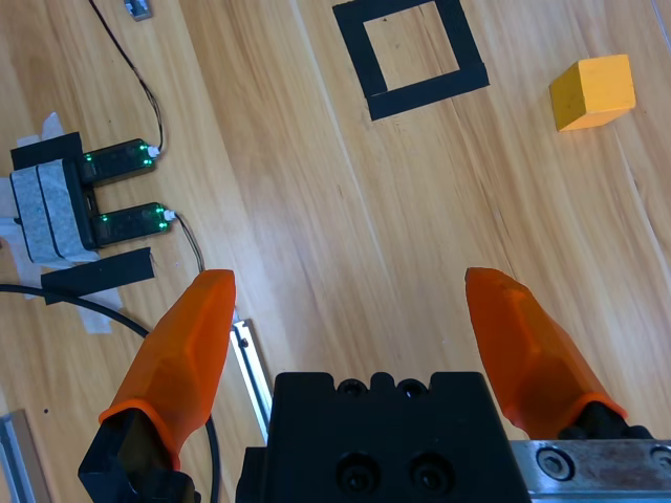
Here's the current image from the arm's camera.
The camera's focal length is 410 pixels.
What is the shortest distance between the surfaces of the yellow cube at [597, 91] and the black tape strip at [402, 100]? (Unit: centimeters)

4.9

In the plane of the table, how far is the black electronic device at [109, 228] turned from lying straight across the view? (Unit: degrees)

13

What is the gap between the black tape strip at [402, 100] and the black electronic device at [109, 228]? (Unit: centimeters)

18.0

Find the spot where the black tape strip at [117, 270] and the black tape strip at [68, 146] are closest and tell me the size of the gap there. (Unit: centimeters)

8.3

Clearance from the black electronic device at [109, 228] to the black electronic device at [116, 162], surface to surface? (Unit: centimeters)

2.2

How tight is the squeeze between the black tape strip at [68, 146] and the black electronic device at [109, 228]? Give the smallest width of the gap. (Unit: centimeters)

5.4

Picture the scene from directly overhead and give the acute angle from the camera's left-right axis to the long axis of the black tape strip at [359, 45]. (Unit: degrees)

70

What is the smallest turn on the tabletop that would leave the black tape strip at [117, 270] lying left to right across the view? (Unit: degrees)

15

